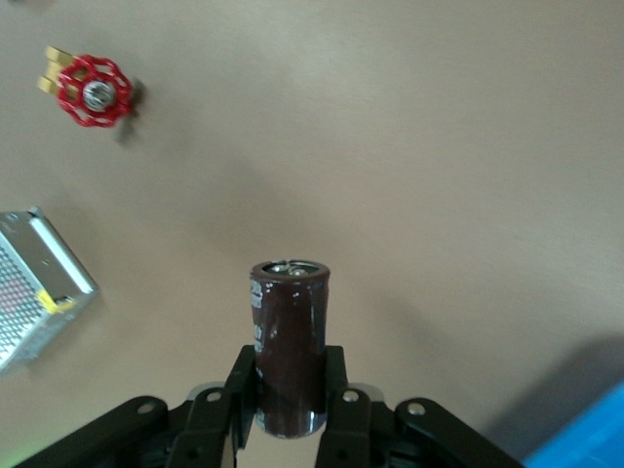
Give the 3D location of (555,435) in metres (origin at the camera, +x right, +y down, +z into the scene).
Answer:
(0.159, 0.130, 0.247)

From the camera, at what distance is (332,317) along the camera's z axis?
27.7 cm

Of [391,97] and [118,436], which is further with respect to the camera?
[391,97]

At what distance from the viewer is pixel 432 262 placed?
0.254 metres

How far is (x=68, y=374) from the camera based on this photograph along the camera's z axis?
0.351 m

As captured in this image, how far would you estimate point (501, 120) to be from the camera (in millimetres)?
232

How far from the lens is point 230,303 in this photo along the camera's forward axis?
0.297 meters

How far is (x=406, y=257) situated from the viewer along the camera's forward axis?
10.15 inches

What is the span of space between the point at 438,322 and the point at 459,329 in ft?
0.048

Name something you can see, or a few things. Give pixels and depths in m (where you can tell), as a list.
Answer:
- metal mesh box [35, 289]
- dark brown capacitor [291, 351]: 0.133 m

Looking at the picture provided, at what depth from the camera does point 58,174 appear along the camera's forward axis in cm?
32.6

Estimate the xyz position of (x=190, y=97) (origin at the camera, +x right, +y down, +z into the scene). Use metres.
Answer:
(-0.094, -0.106, 0.284)

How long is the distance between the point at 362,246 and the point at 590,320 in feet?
0.490

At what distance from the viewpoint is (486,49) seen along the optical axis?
0.752ft

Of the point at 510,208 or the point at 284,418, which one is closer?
the point at 284,418

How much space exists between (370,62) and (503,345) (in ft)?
0.678

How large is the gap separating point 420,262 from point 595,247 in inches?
4.07

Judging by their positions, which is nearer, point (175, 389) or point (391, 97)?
point (391, 97)
